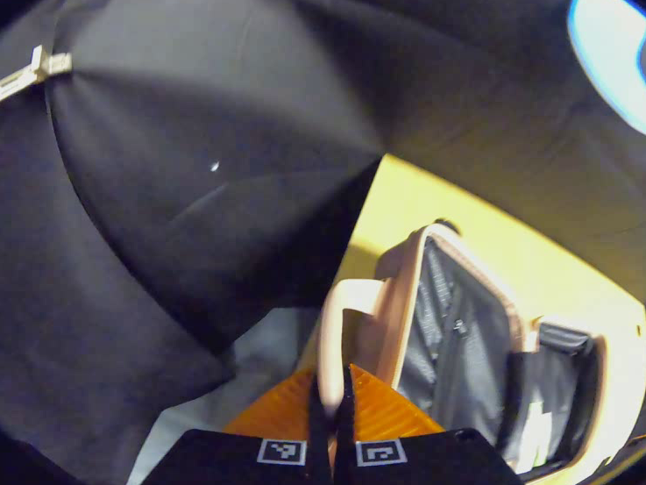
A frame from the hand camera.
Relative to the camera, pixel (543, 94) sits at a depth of 20 cm.
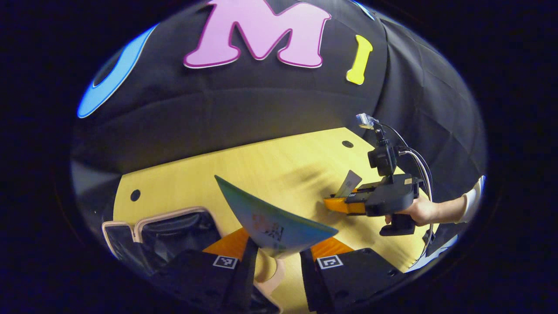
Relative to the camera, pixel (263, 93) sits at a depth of 34 cm.
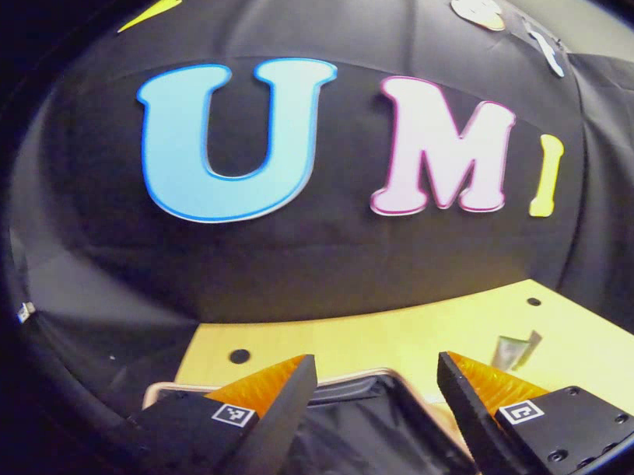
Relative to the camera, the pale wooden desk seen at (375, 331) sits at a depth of 54 cm.
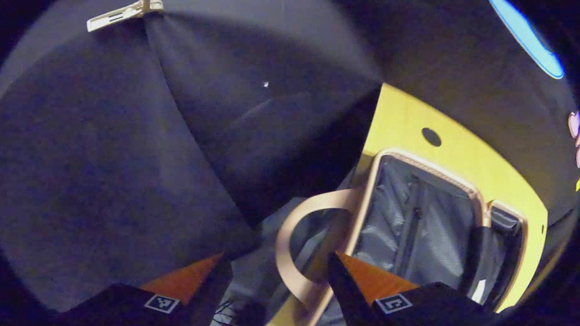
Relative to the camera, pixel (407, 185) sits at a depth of 24 cm.
